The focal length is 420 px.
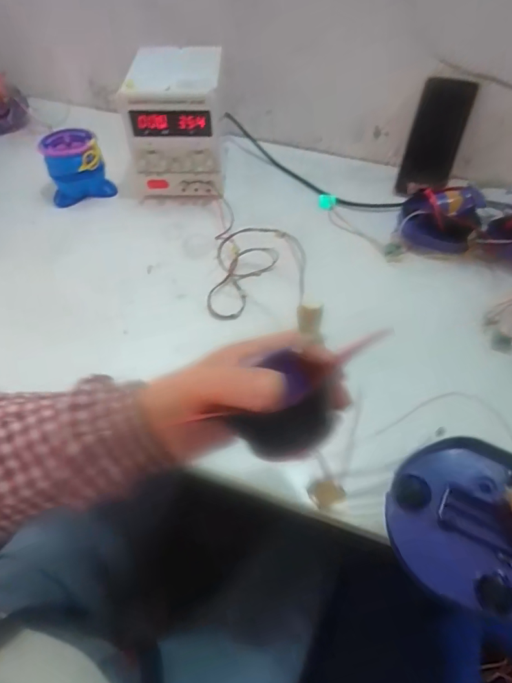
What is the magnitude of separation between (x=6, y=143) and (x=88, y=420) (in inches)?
28.63

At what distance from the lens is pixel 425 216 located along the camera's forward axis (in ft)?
1.880

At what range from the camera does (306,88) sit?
0.679 metres

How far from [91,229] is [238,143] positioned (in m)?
0.301

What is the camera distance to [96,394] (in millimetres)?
276

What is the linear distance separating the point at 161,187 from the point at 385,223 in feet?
1.106

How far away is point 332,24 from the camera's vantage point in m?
0.607

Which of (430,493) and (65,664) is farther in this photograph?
(65,664)

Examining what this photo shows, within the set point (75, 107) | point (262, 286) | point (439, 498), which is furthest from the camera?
point (75, 107)

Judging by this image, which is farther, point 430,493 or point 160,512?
point 160,512

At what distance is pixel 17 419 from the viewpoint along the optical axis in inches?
10.92

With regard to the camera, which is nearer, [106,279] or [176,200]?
[106,279]

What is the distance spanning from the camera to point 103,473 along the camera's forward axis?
0.897 ft

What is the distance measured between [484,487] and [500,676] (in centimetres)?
33.6

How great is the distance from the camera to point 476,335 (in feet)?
1.633

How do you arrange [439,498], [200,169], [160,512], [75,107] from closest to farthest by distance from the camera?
1. [439,498]
2. [200,169]
3. [160,512]
4. [75,107]

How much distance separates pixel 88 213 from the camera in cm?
64.0

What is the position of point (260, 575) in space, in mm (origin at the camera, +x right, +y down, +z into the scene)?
(7, 364, 656)

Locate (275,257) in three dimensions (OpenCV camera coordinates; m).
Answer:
(0.026, -0.111, 0.558)

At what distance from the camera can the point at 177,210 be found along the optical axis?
2.112ft

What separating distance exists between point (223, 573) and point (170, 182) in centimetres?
60.5

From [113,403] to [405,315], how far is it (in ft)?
1.262

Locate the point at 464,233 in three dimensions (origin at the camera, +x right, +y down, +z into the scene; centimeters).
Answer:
(27.5, -14.2, 55.7)
